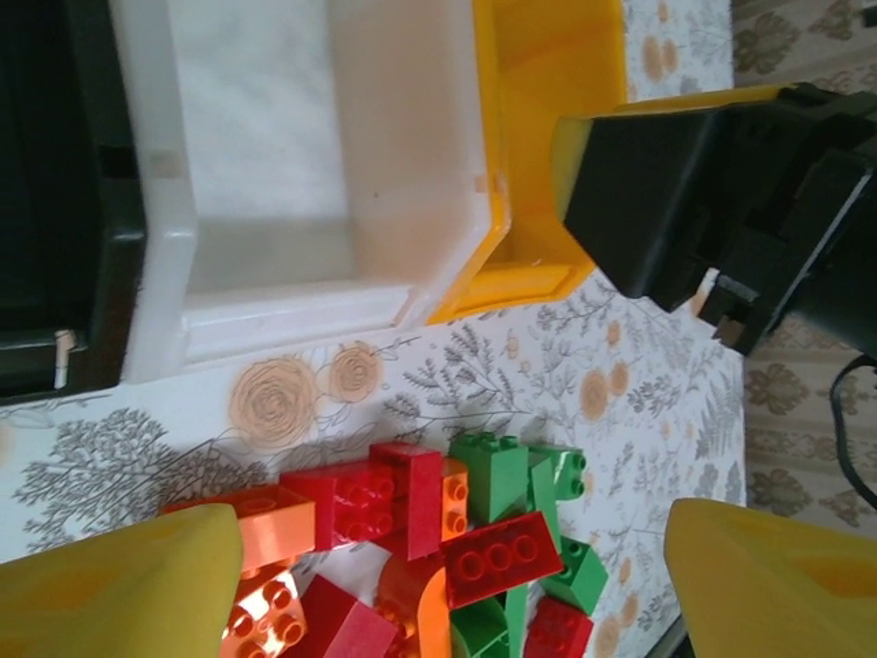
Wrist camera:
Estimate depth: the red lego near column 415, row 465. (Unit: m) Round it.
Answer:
~0.24m.
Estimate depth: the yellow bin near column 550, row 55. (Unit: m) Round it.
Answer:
~0.30m.
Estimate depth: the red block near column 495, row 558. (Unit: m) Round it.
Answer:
~0.27m.
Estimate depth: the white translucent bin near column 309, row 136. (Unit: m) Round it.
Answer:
~0.24m.
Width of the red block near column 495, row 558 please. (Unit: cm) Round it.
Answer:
~3cm.
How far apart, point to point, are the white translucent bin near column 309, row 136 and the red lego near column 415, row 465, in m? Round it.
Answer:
~0.16m.
